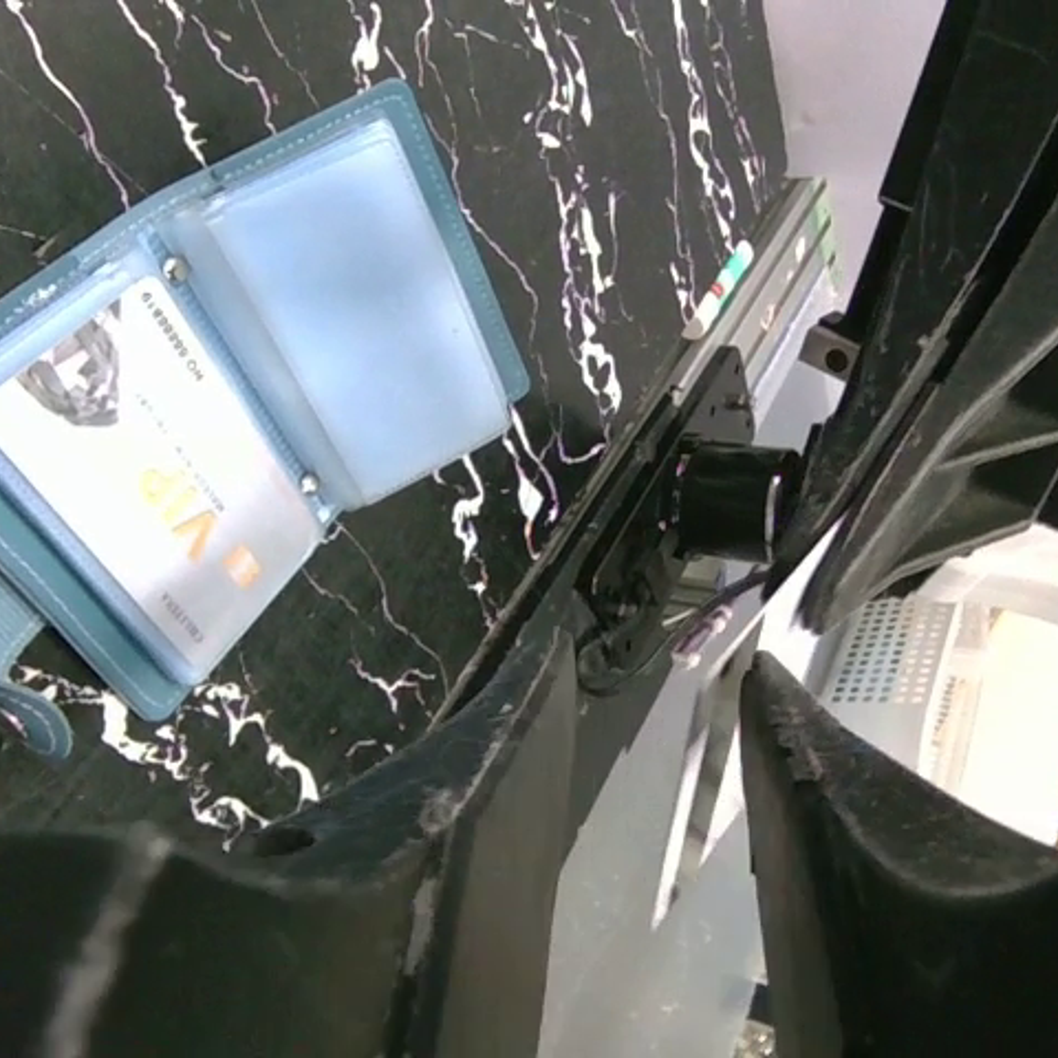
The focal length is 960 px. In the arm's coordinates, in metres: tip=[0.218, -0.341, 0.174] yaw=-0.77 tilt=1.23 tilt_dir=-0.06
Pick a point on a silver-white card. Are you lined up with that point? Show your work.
Silver-white card: at (144, 474)
Spot straight below the gripper: (56, 555)
Error right in the image ≈ 0.024 m
Error up in the image ≈ 0.015 m
Image right, in the arm's axes = (cos(yaw), sin(yaw)) = (cos(-0.77), sin(-0.77)) = (0.718, -0.696)
Image up, in the arm's axes = (-sin(yaw), cos(yaw)) = (0.696, 0.718)
Move = error right × image right + error up × image up = 0.024 × (0.718, -0.696) + 0.015 × (0.696, 0.718) = (0.028, -0.006) m
Goal = tip + move = (0.218, -0.341) + (0.028, -0.006) = (0.246, -0.347) m
Length of the move = √(0.028² + (-0.006)²) = 0.029 m
Lined up (within 0.02 m)? 0.029 ≥ 0.02, so no
